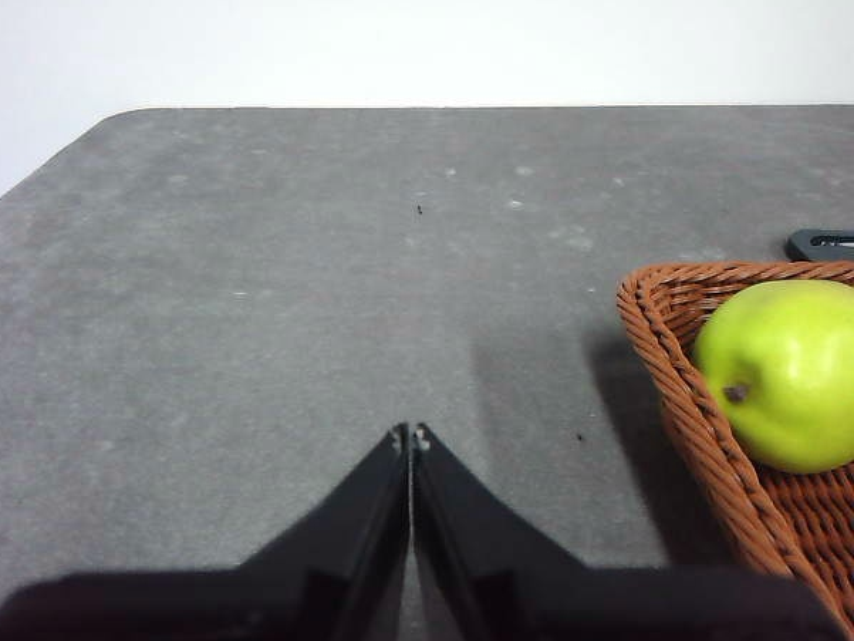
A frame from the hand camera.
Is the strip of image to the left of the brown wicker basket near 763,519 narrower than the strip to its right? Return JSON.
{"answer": "no"}
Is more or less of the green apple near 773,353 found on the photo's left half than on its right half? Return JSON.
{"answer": "less"}
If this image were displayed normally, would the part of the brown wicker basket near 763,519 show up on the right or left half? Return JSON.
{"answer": "right"}
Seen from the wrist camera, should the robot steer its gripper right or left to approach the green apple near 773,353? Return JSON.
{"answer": "right"}
